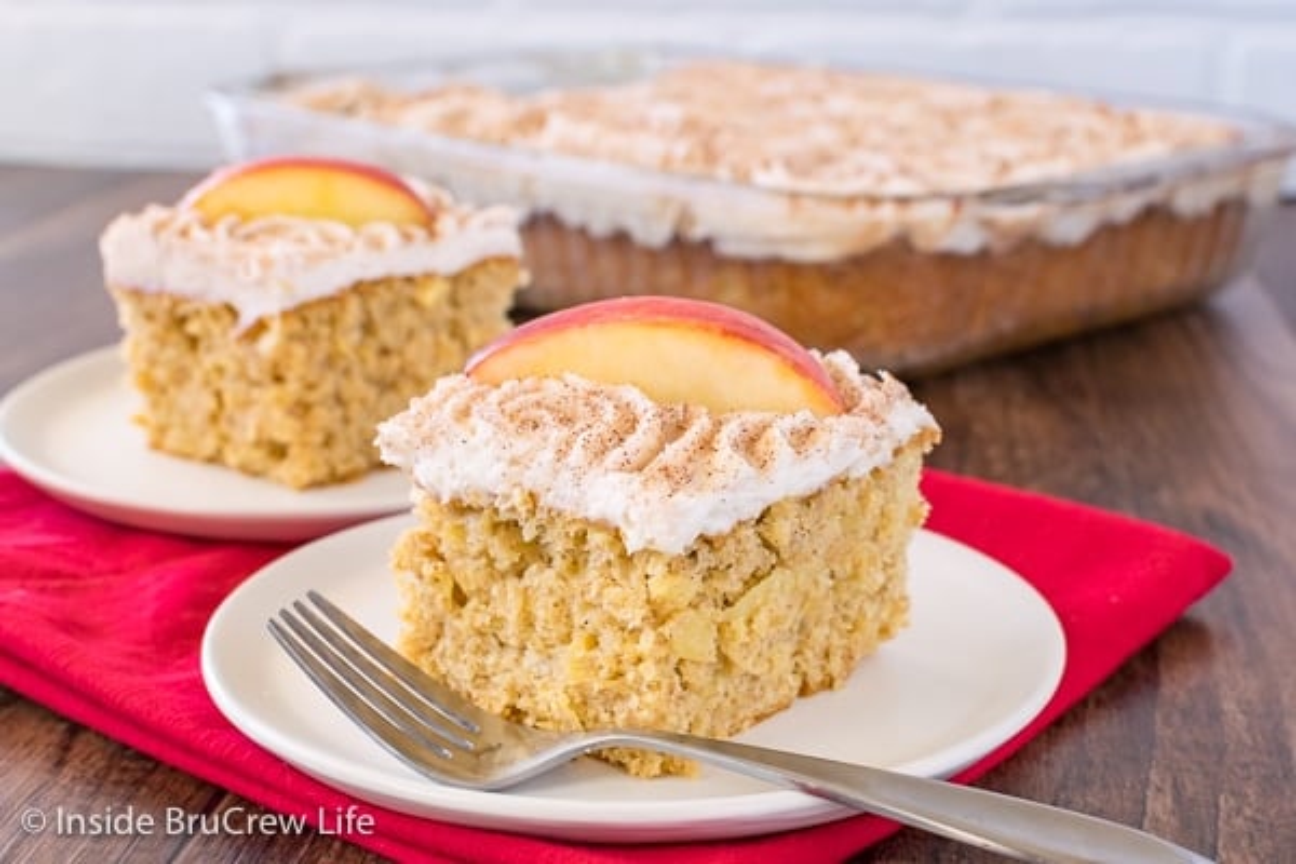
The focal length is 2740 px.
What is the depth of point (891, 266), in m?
0.721
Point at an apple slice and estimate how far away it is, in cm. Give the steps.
Location: (668, 357)
Endpoints: (482, 348), (832, 383)
Apparent size = √((832 − 482)² + (383 − 348)²) = 352 px
True size ≈ 6.5 cm
Distance from the camera = focal length × true size / apparent size = 2740 × 6.5 / 352 = 50.6 cm
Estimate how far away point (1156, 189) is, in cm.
77.4
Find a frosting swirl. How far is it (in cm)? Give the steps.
Location: (642, 448)
Endpoints: (383, 452), (936, 430)
Apparent size = √((936 − 383)² + (452 − 430)²) = 553 px
True size ≈ 9.8 cm
Distance from the camera = focal length × true size / apparent size = 2740 × 9.8 / 553 = 48.6 cm
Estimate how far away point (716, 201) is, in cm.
72.3
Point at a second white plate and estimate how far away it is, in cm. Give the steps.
Location: (871, 718)
Endpoints: (217, 705), (1053, 692)
Apparent size = √((1053 − 217)² + (705 − 692)²) = 836 px
True size ≈ 15.1 cm
Distance from the camera = focal length × true size / apparent size = 2740 × 15.1 / 836 = 49.5 cm
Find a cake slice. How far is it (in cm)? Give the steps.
Location: (655, 521)
Endpoints: (396, 547), (919, 491)
Apparent size = √((919 − 396)² + (547 − 491)²) = 526 px
True size ≈ 9.4 cm
Distance from the camera = focal length × true size / apparent size = 2740 × 9.4 / 526 = 49.0 cm
